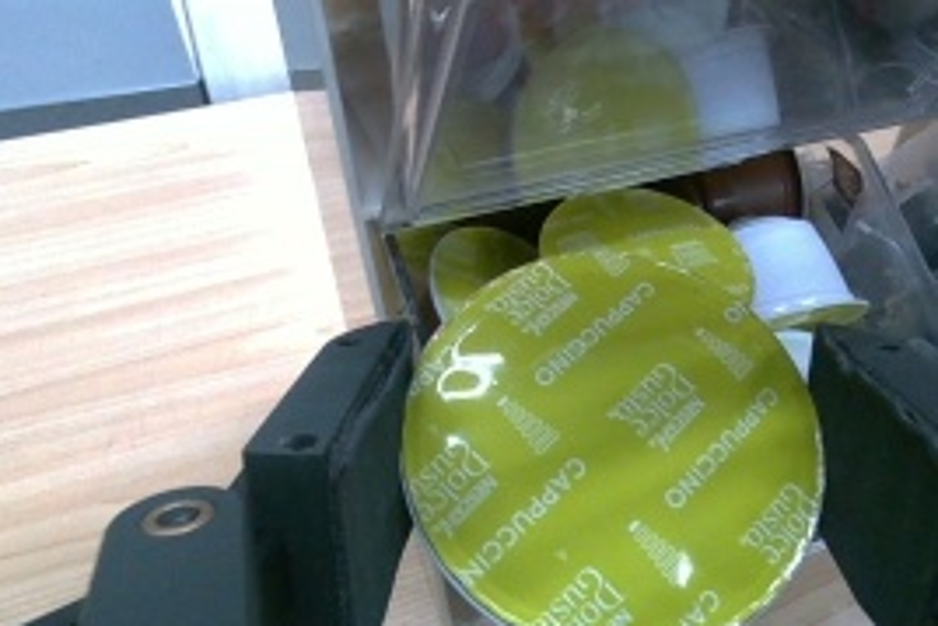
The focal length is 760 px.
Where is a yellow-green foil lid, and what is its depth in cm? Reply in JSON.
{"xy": [631, 222], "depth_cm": 18.5}
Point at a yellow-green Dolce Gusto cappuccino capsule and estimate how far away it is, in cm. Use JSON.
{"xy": [610, 435], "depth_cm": 8.6}
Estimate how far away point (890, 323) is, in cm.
21.8
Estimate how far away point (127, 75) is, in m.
1.48
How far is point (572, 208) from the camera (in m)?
0.18
